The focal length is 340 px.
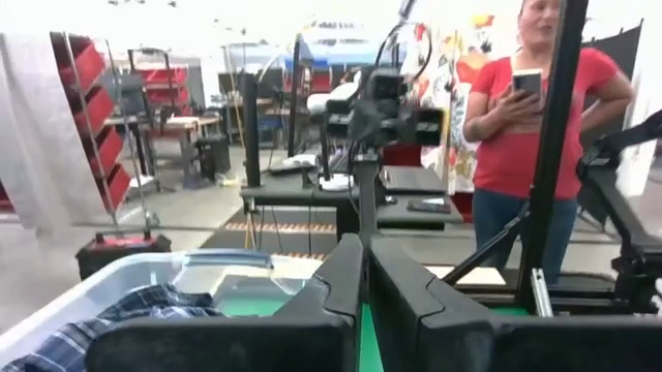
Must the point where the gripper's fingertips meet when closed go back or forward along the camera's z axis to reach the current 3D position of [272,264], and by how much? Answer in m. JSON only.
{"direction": "forward", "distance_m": 0.379}

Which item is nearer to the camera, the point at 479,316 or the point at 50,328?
the point at 479,316

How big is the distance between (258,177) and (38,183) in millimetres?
2562

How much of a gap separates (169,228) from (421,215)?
2904mm

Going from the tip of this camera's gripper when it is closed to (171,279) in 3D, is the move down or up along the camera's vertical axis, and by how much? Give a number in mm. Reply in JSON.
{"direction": "down", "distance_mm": 117}

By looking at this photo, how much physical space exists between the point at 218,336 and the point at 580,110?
1646 millimetres

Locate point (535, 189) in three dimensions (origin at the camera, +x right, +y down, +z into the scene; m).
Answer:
(0.432, 0.001, 0.714)

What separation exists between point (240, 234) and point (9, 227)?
7.580 feet

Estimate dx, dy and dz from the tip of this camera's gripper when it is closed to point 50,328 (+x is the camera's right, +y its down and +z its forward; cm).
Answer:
(-33.6, 14.0, 27.1)

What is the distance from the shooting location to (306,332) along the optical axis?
0.111 feet

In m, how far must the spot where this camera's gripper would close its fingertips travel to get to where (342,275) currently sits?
0.04

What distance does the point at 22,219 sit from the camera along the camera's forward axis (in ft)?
9.38

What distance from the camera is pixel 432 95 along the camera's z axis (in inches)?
99.28

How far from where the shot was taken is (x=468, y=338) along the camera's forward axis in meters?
0.04

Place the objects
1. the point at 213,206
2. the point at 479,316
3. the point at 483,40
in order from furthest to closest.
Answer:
the point at 213,206, the point at 483,40, the point at 479,316

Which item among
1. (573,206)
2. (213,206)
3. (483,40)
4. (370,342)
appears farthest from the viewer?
(213,206)

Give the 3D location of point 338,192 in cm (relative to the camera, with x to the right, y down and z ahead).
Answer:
(1.7, 1.2, 118.4)

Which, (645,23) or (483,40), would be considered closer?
(483,40)

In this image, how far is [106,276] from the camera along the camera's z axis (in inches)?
18.22

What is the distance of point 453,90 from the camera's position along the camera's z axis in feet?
8.15

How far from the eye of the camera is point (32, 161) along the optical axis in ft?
8.66

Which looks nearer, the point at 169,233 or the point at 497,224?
the point at 497,224

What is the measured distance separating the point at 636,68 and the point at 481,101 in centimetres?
268.7

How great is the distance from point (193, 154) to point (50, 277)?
288.1 centimetres

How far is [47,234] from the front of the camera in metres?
2.99

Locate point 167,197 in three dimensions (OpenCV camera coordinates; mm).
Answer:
(-2095, 108, 4189)

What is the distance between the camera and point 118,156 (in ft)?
10.04
